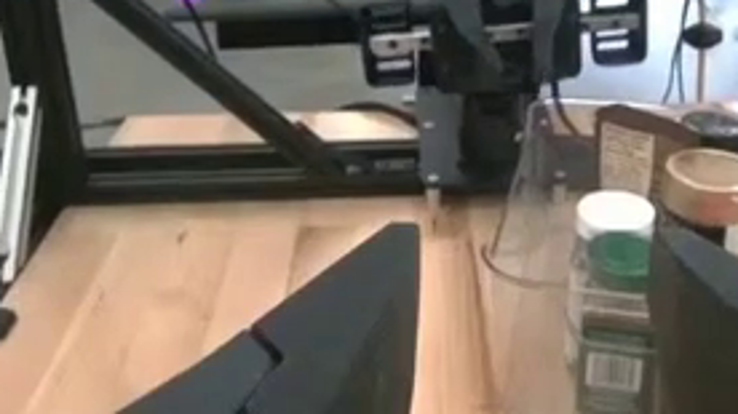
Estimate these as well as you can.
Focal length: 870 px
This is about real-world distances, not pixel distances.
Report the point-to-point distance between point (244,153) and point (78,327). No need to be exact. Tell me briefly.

Around 230 mm, point to point.

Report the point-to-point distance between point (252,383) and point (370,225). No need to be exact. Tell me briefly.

Around 642 mm, point to point.

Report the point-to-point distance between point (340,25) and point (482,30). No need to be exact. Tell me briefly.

Around 560 mm, point to point.

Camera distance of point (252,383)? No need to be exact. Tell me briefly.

About 69 mm from the camera.

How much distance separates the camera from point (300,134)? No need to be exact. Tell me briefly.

It's about 732 mm away.

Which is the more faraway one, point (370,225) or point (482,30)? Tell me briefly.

Point (370,225) lies farther out.

